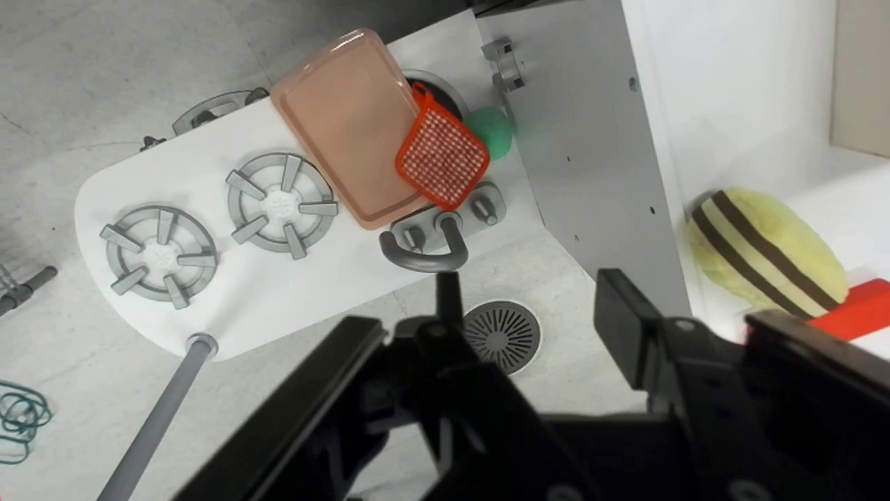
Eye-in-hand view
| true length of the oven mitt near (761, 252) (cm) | 8.9 |
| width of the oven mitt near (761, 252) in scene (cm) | 5.1 |
